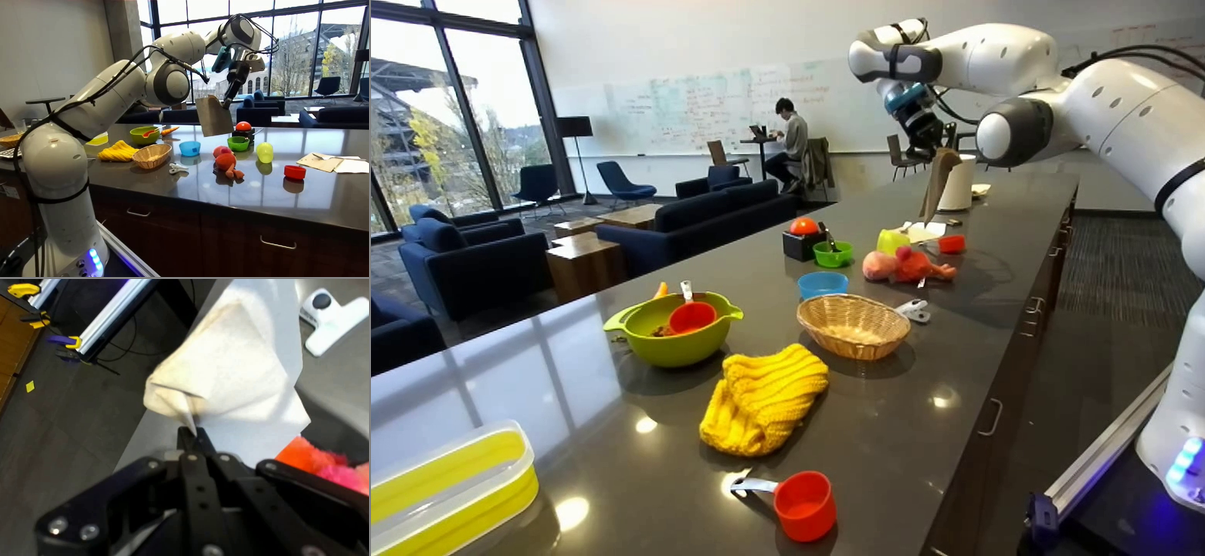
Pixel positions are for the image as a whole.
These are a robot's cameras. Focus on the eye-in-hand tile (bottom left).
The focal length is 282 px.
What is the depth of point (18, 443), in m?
2.10
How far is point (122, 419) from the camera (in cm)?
166.0
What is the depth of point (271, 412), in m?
0.17
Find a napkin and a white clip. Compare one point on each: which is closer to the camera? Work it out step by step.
Napkin: at (224, 360), depth ~ 14.5 cm
White clip: at (334, 323), depth ~ 37.4 cm
Comparison: 14.5 < 37.4
Closer to the camera: napkin
